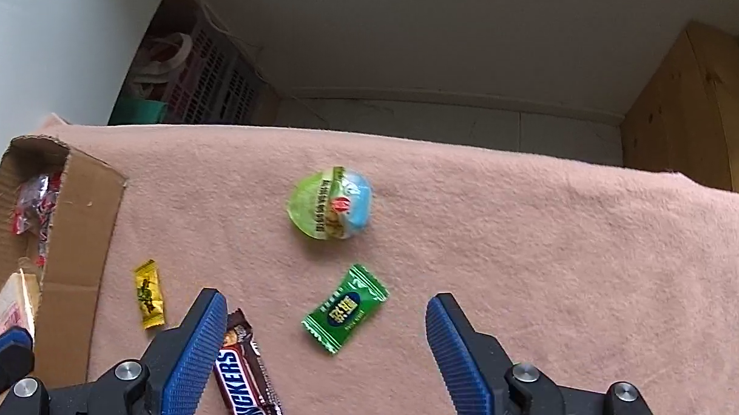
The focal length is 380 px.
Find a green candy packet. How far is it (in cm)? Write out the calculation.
Location: (359, 293)
Edges: (316, 338), (374, 277)
Apparent size = √((374 - 316)² + (338 - 277)²) = 84 px
Physical size ≈ 4.6 cm
Depth = focal length · physical size / apparent size = 380 · 4.6 / 84 = 20.8 cm
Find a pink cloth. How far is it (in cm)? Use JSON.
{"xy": [599, 301], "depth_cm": 15.4}
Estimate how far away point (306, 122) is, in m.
1.058
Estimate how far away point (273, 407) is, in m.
0.186
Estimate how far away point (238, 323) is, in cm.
20.8
